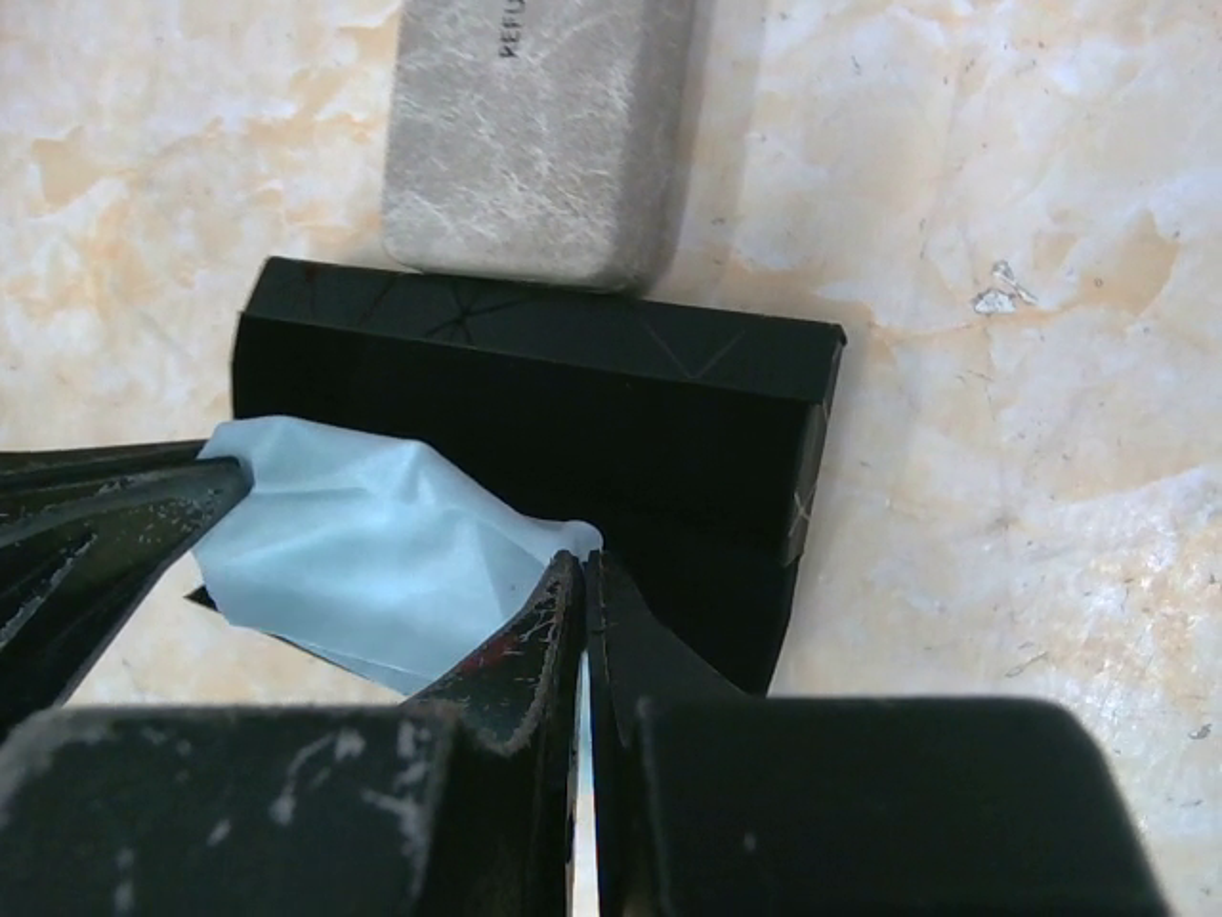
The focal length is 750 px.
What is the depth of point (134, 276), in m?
0.269
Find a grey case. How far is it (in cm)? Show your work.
Location: (537, 106)
Edge pixels: (389, 121), (675, 147)
Apparent size = sqrt((675 - 389)^2 + (147 - 121)^2) = 287 px
Physical size: about 7.1 cm
Distance = focal length * physical size / apparent size = 750 * 7.1 / 287 = 18.6 cm
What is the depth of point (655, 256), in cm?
18.8
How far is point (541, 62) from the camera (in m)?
0.169
